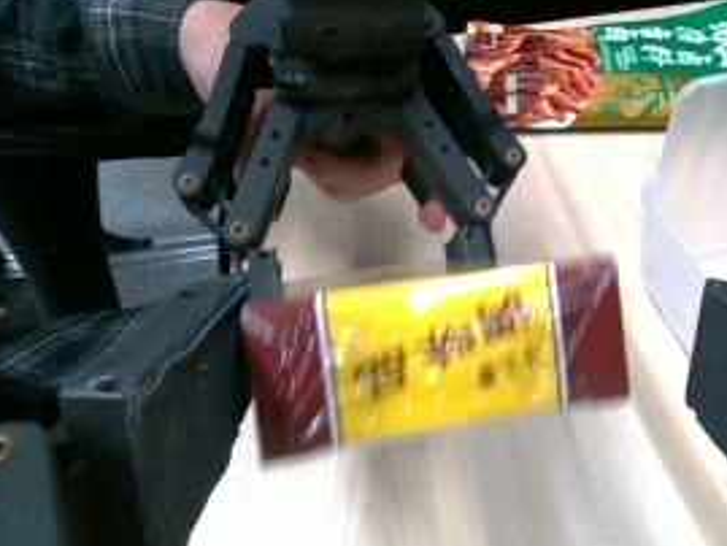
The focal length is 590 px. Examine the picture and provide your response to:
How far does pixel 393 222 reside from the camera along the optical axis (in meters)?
0.334

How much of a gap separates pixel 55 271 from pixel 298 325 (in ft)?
1.508

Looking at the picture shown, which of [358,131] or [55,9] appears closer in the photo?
[358,131]

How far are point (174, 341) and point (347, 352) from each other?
42mm

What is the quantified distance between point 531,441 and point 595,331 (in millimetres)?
124

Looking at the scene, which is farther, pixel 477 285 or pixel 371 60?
pixel 371 60

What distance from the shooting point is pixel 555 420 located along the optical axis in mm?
232

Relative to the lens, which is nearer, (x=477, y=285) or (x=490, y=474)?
(x=477, y=285)

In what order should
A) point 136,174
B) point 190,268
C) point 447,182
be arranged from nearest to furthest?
1. point 447,182
2. point 190,268
3. point 136,174

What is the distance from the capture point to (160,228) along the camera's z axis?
138.2 centimetres

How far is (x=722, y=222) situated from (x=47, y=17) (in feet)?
1.210

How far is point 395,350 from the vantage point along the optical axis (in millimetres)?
113

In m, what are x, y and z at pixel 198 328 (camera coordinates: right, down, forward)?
(-0.022, 0.007, 0.080)

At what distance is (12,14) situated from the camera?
331 mm

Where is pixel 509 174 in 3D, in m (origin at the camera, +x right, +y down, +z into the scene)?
(0.050, -0.033, 0.195)

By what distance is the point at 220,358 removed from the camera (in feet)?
0.278

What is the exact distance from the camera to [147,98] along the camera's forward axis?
1.108ft

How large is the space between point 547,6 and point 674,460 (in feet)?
2.244

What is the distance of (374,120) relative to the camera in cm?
20.0

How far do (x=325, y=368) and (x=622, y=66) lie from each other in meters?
0.383

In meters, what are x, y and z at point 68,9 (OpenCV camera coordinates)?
(-0.157, -0.142, 0.326)

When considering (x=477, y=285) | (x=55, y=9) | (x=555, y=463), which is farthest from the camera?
(x=55, y=9)

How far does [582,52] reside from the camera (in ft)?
1.387
